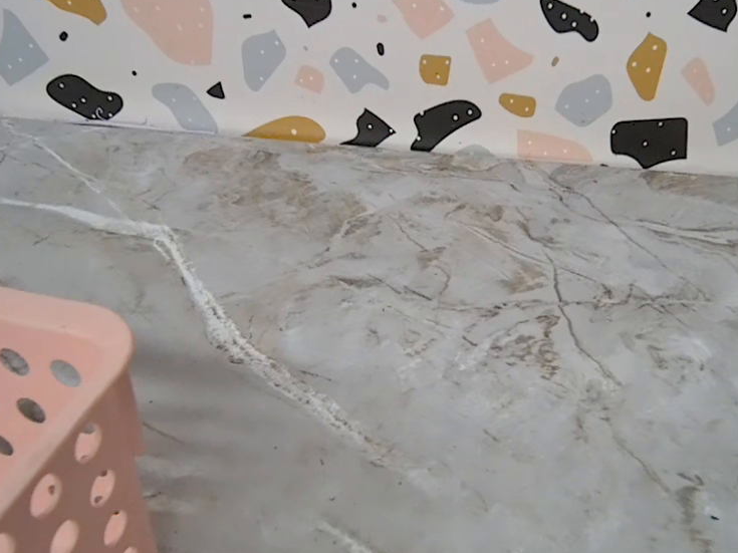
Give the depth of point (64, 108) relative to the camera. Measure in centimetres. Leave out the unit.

52.2

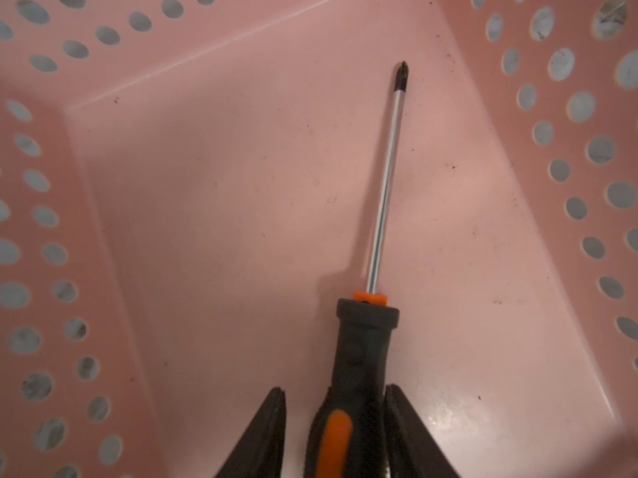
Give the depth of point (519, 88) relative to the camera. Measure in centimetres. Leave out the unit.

9.7

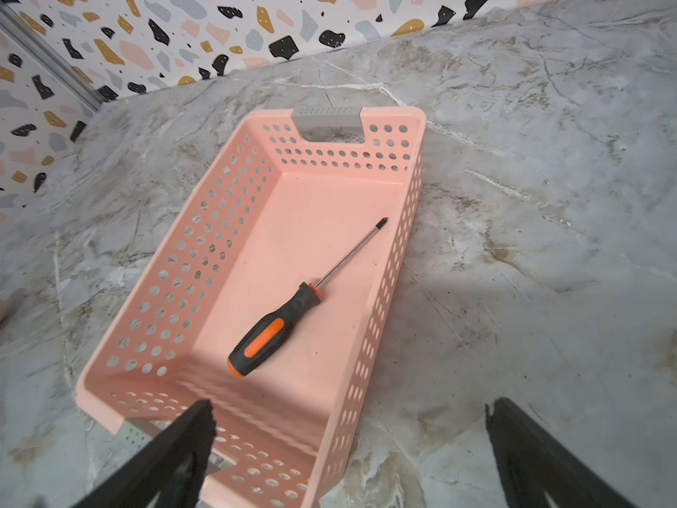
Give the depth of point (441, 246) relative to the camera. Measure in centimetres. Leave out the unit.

26.8

